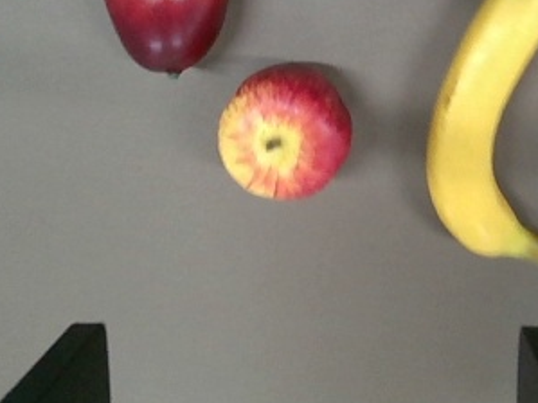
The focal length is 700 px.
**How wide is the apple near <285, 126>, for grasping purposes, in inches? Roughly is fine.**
3

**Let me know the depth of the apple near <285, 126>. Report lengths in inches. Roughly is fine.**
14

